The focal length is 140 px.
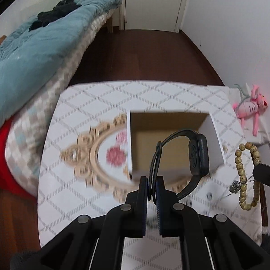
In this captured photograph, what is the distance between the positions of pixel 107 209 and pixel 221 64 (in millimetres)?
1372

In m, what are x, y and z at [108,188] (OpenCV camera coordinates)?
(-0.055, 0.107, 0.262)

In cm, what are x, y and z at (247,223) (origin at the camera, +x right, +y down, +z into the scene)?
(28.0, 22.2, 20.4)

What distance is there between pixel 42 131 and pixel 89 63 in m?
1.112

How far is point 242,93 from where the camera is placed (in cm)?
69.1

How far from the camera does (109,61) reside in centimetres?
120.3

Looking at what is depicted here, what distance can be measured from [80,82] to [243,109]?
122.7 cm

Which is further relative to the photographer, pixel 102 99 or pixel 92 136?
pixel 102 99

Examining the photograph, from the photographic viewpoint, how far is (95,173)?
277 mm

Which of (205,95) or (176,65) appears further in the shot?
(176,65)

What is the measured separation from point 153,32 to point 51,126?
2.068 meters

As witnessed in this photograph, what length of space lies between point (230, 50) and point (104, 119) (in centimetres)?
117.4

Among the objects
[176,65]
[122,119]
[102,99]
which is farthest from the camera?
[176,65]

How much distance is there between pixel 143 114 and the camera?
27.3 centimetres

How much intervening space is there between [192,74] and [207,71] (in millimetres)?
248

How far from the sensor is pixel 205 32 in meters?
1.079

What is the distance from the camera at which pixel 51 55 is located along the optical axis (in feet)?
1.164

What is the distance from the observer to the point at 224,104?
1.247 ft

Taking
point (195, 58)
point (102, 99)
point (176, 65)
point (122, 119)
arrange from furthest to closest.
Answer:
point (195, 58) → point (176, 65) → point (102, 99) → point (122, 119)

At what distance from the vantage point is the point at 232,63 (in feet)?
2.665

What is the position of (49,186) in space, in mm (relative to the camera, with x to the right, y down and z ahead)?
(-201, 113, 256)

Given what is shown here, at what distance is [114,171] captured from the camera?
0.280 meters

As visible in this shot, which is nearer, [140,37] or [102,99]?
[102,99]
